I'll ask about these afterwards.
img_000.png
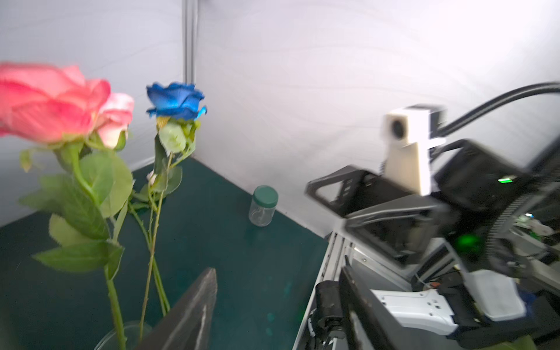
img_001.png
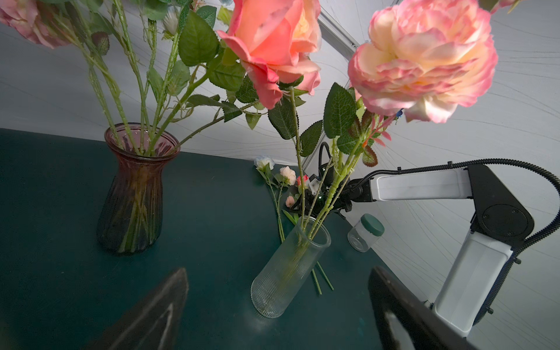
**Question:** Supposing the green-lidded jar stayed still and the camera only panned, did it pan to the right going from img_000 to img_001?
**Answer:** No

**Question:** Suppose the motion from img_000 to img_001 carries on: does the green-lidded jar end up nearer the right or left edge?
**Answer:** Right

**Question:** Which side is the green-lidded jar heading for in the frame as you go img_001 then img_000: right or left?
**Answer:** Left

